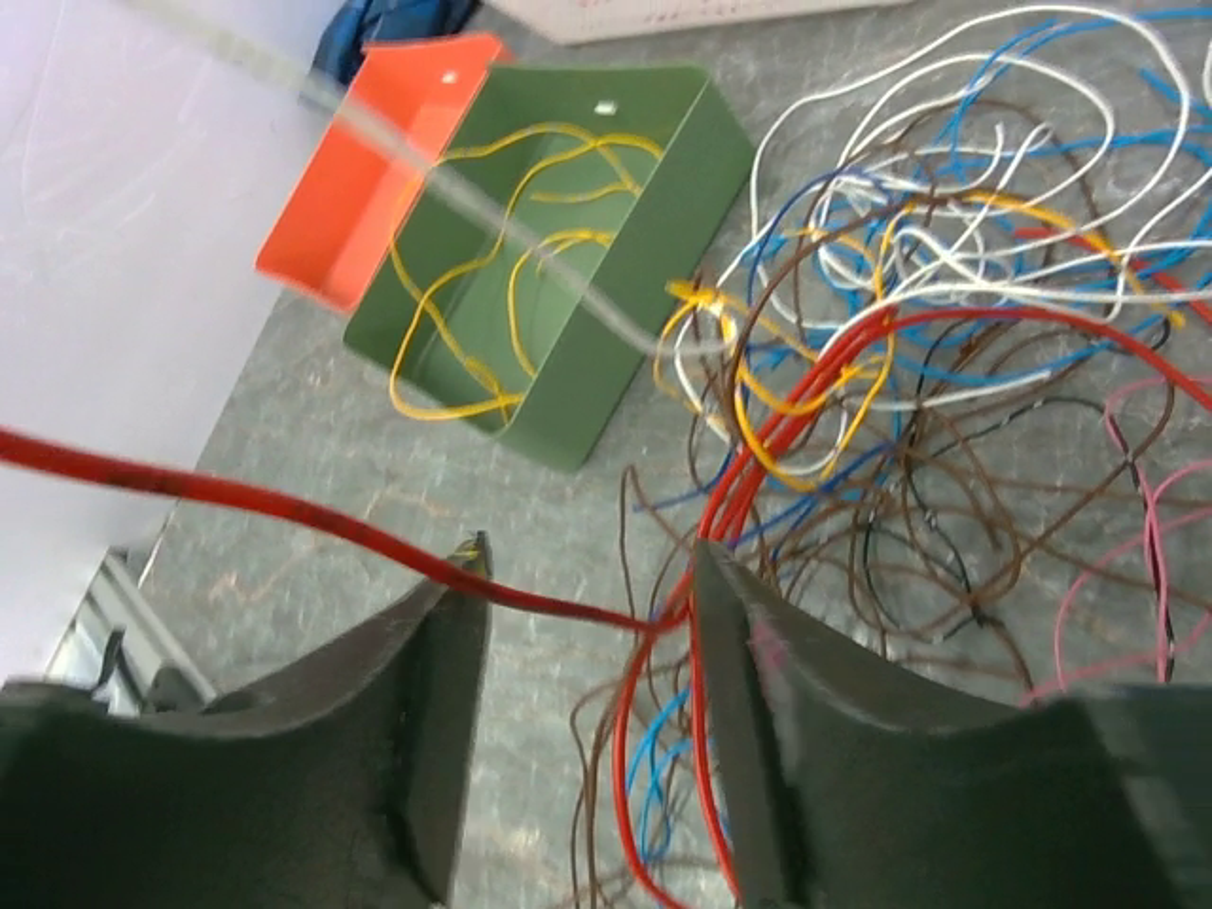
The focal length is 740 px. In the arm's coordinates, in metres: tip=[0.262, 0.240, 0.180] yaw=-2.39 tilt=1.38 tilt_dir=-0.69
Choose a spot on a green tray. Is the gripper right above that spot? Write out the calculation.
Green tray: pixel (675, 99)
Going straight down, the gripper lands at: (856, 677)
Error right in the picture: about -0.027 m
Error up in the picture: about 0.277 m
Picture right, in the arm's axes = (cos(yaw), sin(yaw)) = (cos(-2.39), sin(-2.39)) = (-0.731, -0.683)
Picture up, in the arm's axes = (-sin(yaw), cos(yaw)) = (0.683, -0.731)
Move = error right * picture right + error up * picture up = -0.027 * (-0.731, -0.683) + 0.277 * (0.683, -0.731) = (0.209, -0.184) m
Target = tip + move = (0.262, 0.240) + (0.209, -0.184) = (0.471, 0.056) m
Length of the move = sqrt(0.209^2 + (-0.184)^2) = 0.278 m
Lined up (within 0.02 m)? 0.278 >= 0.02, so no
